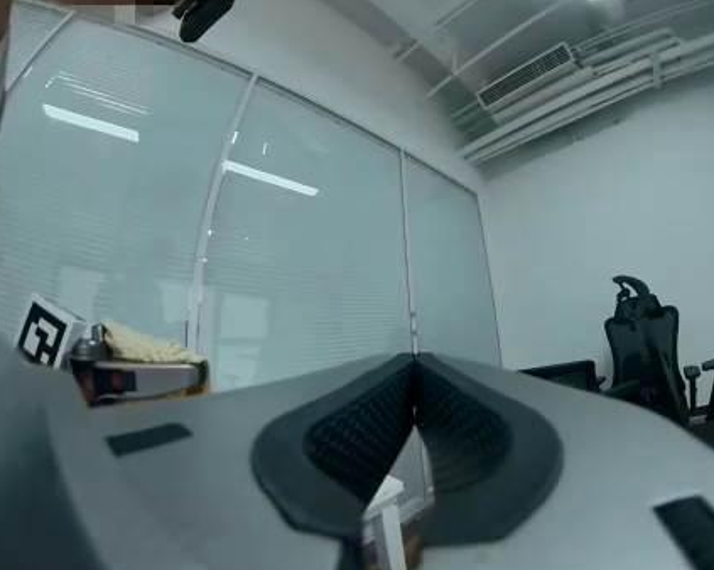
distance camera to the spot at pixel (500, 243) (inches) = 90.0
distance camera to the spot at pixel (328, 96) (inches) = 54.4
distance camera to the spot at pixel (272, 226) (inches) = 44.5
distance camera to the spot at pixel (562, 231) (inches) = 69.4
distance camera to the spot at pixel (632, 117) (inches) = 43.5
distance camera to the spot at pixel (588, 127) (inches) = 58.8
